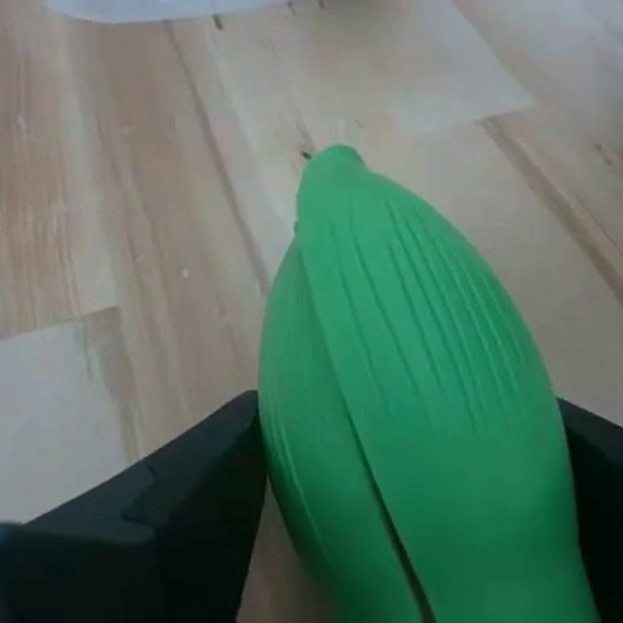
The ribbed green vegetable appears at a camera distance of 7 centimetres.
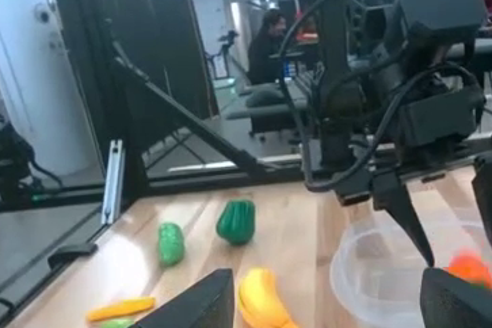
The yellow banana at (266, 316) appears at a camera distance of 37 centimetres.
